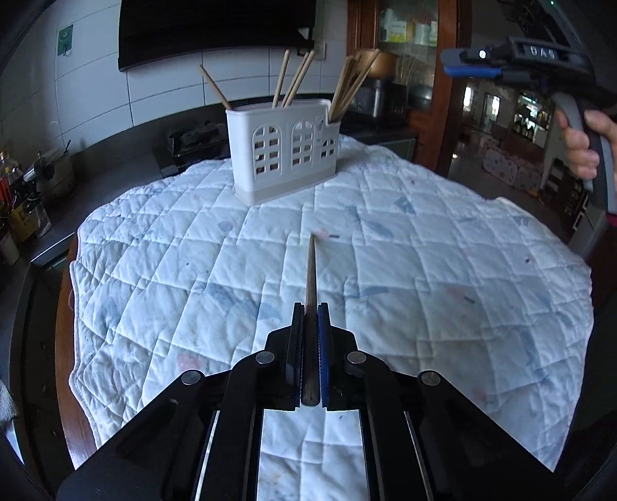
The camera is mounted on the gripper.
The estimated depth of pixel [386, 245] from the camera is 28.9 centimeters.
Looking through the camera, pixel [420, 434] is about 4.8 centimeters away.
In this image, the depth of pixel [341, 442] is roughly 12.7 centimeters.
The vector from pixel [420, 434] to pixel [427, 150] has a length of 128.2 centimeters.
